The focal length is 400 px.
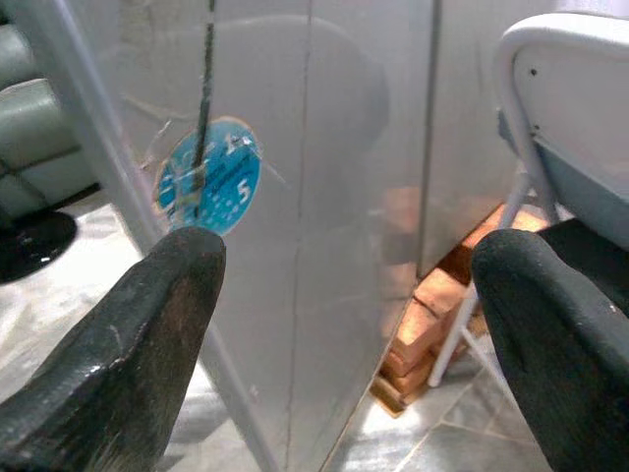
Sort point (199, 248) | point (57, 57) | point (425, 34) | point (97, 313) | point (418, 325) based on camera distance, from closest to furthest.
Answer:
1. point (97, 313)
2. point (199, 248)
3. point (57, 57)
4. point (425, 34)
5. point (418, 325)

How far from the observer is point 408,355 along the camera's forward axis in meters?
0.778

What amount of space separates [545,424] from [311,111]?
0.272 meters

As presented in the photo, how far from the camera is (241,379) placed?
32.9 centimetres

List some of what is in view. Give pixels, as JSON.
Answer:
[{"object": "round blue sticker", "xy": [207, 190]}]

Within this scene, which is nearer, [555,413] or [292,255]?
[555,413]

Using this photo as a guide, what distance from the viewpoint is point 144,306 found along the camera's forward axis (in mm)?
65

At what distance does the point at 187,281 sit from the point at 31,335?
1.328 metres

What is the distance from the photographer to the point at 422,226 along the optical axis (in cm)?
75.4

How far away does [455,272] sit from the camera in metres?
0.876

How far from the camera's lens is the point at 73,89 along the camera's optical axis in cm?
17.4

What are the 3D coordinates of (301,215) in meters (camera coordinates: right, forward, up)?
(-0.012, 0.336, 0.011)

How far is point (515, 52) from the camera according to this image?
1.245ft

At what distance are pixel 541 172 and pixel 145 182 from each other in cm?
50.3

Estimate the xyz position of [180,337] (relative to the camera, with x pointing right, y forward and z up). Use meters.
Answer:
(-0.026, 0.075, -0.021)

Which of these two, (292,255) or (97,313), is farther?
(292,255)

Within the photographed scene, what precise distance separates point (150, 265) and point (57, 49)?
0.144 metres

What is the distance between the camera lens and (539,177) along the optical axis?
21.01 inches
